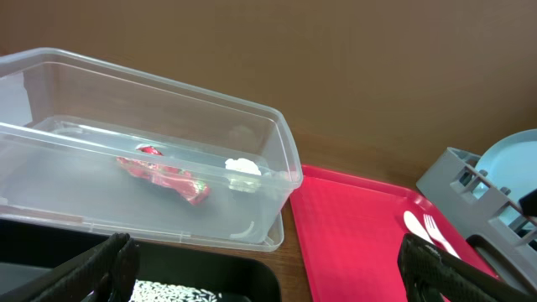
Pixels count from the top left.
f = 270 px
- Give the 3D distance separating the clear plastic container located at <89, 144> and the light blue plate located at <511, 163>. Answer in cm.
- ~67.9cm
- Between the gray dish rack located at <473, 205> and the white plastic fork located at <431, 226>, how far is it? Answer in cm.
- ~8.9cm
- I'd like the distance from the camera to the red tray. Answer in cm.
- ~38.8cm
